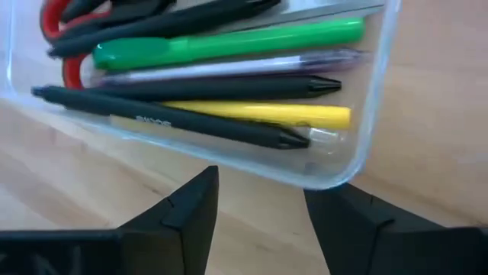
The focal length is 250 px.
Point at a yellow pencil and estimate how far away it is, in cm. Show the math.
Location: (262, 113)
Endpoints: (164, 104), (351, 119)
Span in pixels = sqrt((351 - 164)**2 + (119 - 104)**2) = 188 px
Real span ~ 8.1 cm
Distance from the camera = focal length * real span / span in pixels = 250 * 8.1 / 188 = 10.8 cm
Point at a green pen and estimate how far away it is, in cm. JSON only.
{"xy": [228, 44], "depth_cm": 10.5}
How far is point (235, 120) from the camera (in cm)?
10.2
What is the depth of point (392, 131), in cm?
9.7
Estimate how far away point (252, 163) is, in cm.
11.9
